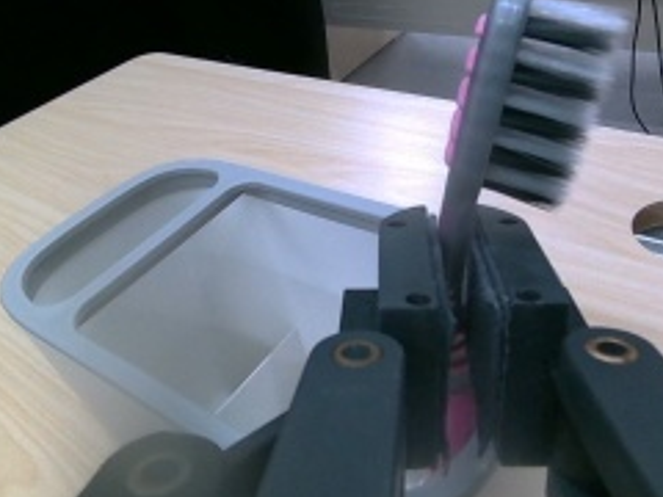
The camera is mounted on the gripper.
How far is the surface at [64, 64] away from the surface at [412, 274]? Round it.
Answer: 1.42 m
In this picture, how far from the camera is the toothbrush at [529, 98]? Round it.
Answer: 0.09 m
